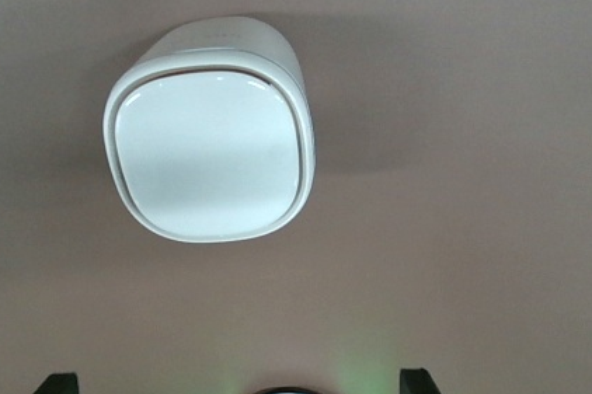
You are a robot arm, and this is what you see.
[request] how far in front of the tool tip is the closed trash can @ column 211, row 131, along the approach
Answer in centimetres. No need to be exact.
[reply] 19 centimetres.
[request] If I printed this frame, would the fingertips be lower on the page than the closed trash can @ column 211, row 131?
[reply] Yes.
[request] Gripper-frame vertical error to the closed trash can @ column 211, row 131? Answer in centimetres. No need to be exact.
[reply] Up: 6 centimetres.
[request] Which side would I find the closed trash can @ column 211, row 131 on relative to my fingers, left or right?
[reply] Left.
